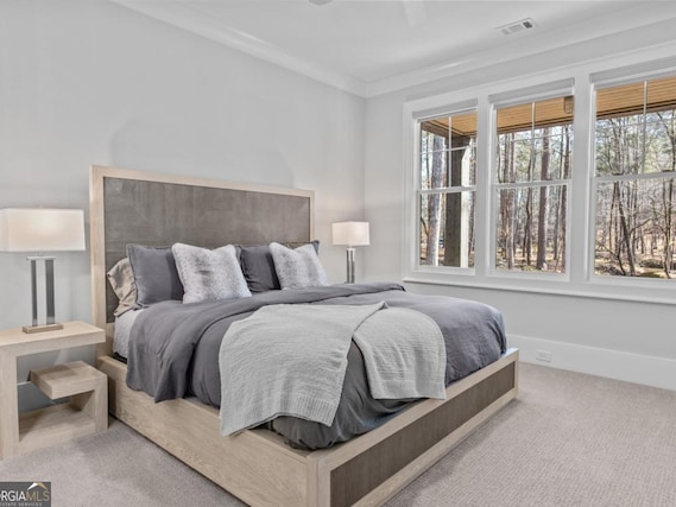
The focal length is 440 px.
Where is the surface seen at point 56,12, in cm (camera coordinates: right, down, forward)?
(-180, -155, 292)

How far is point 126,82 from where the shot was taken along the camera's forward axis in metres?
3.26

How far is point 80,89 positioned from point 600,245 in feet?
13.5

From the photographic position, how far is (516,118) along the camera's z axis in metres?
4.14

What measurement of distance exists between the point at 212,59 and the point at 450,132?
244 centimetres

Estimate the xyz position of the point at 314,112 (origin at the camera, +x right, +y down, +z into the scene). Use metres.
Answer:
(-0.25, -1.48, 4.66)

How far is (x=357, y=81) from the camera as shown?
4999 mm

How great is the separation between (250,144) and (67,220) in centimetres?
186

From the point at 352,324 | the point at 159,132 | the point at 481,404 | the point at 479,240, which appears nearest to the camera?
the point at 352,324

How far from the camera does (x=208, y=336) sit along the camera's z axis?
2.06m

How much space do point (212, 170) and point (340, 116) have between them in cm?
179

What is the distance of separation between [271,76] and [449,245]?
2457 mm

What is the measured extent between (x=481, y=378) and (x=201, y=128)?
9.45 feet

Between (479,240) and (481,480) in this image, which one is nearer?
(481,480)

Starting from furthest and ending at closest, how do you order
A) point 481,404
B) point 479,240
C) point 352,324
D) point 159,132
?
point 479,240, point 159,132, point 481,404, point 352,324

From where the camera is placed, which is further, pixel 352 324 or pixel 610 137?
pixel 610 137

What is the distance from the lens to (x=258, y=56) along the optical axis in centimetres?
409

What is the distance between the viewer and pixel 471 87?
431cm

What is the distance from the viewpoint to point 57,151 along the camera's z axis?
2.94 metres

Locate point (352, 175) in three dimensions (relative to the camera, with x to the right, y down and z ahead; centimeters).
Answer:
(17, -91, 512)

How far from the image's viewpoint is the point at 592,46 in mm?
3580

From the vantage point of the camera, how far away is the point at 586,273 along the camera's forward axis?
144 inches

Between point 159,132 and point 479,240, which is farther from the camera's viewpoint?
point 479,240
